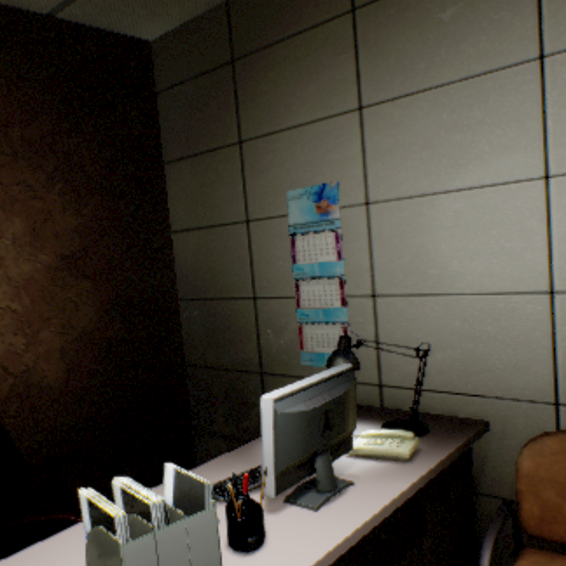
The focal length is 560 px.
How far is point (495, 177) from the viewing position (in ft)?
8.87

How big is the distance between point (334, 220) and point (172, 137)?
1.42 meters

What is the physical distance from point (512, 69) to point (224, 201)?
1.73 m

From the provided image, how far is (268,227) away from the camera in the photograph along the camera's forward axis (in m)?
3.46

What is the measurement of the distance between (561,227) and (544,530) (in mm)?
1233

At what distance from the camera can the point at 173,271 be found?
396 centimetres

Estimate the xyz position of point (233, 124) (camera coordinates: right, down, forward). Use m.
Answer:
(-0.34, -0.98, 3.53)

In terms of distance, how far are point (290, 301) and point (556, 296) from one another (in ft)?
4.49

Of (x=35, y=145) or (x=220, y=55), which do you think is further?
(x=220, y=55)

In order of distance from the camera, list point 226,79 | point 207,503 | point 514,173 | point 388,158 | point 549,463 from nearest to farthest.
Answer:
point 207,503 < point 549,463 < point 514,173 < point 388,158 < point 226,79

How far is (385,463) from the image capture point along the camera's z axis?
7.53ft

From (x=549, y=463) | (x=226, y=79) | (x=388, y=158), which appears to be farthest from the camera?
(x=226, y=79)

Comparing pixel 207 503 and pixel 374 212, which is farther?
pixel 374 212

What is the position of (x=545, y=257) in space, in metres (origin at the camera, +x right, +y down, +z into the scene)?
(1.09, -0.10, 2.62)

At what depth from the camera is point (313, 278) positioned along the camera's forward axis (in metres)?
3.28

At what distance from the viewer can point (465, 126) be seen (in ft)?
9.03

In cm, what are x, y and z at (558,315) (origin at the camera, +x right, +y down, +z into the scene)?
(114, 15, 261)

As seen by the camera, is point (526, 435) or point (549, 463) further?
point (526, 435)

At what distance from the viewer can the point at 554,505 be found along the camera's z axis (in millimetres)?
2394

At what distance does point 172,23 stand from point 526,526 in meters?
3.41

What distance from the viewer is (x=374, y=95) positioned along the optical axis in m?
2.98

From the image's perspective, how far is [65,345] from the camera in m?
3.22

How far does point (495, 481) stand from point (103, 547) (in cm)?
211
